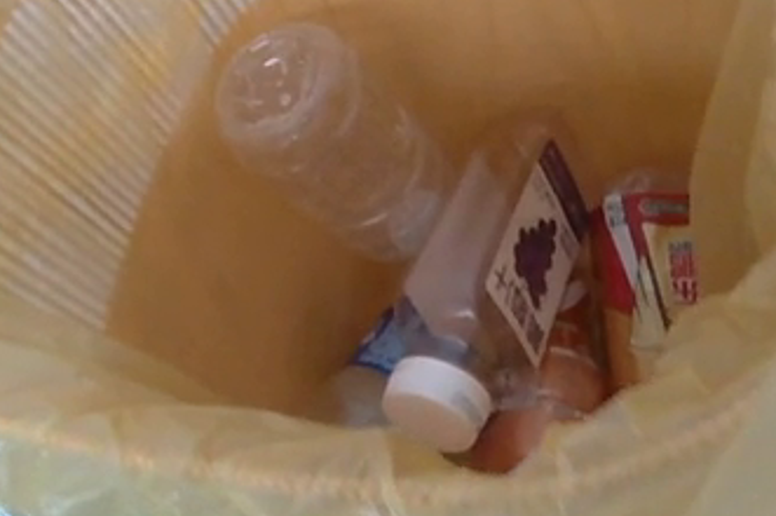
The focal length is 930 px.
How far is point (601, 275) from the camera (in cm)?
41.3
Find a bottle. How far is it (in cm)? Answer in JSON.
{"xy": [308, 120], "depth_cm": 35.6}
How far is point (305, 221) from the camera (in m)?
0.434
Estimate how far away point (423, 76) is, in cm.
41.5
